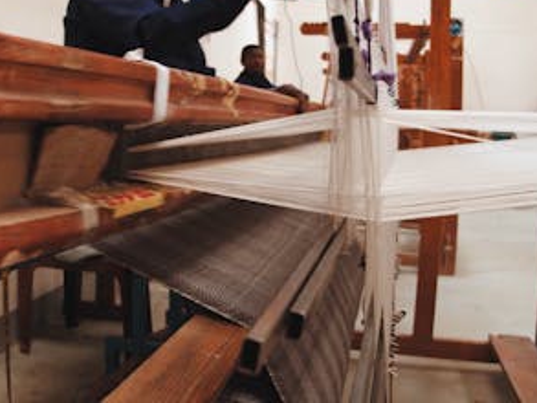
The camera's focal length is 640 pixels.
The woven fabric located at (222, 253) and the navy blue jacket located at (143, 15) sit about 64 centimeters from each other.
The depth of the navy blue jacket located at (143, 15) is 164 centimeters.
